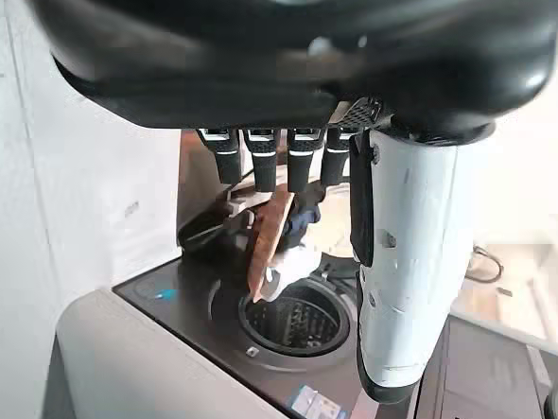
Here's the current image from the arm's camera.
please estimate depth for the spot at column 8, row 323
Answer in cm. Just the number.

37.6

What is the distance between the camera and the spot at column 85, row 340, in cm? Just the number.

39.6

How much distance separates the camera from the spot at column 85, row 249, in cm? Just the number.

42.6

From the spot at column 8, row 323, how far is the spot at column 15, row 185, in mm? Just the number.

173

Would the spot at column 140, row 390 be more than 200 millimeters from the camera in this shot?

Yes.

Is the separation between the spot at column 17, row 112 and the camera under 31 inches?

Yes.

